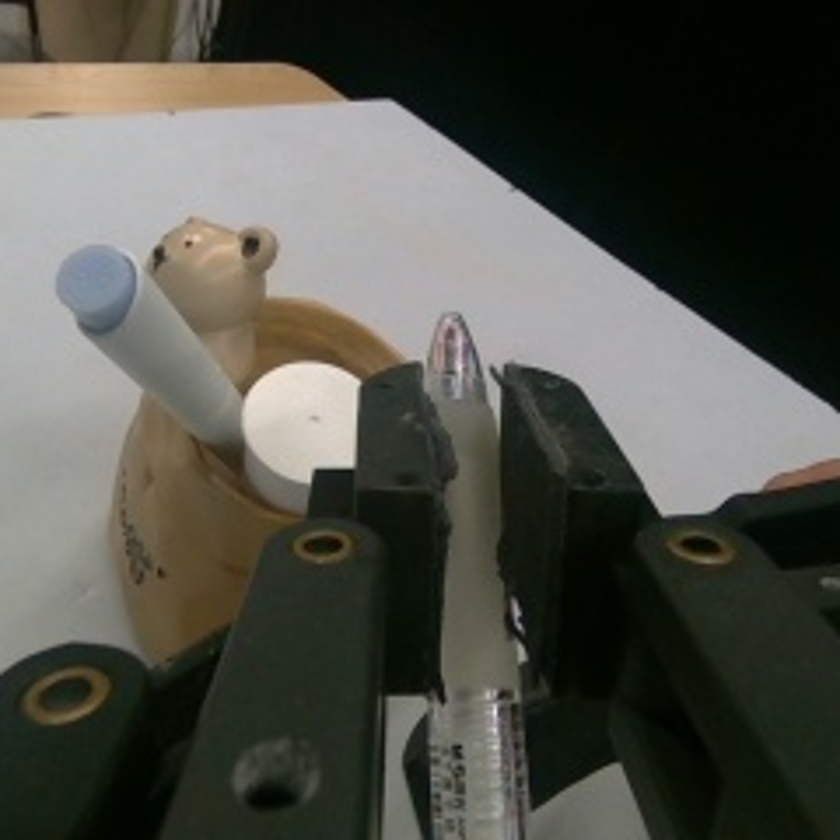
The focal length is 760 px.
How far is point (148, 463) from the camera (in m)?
0.170
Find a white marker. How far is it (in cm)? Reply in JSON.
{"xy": [131, 320], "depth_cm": 10.5}
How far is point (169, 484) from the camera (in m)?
0.160
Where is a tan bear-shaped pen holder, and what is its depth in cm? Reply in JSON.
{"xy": [197, 523], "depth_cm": 15.7}
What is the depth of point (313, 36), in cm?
129.6
